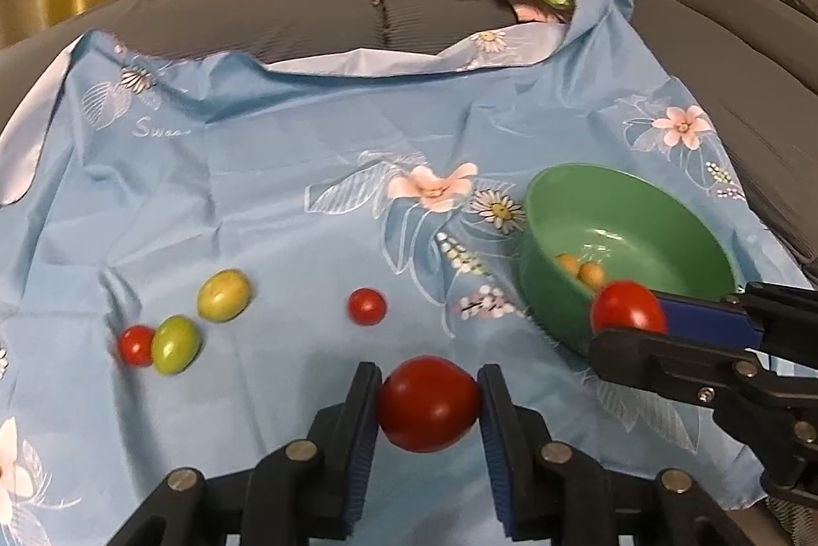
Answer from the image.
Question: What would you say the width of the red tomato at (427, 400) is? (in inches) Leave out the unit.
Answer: 1.0

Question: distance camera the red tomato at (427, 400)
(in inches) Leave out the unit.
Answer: 4.0

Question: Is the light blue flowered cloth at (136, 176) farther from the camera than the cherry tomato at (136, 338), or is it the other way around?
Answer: light blue flowered cloth

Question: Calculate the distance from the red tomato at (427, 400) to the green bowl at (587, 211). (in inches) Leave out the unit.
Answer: 13.2

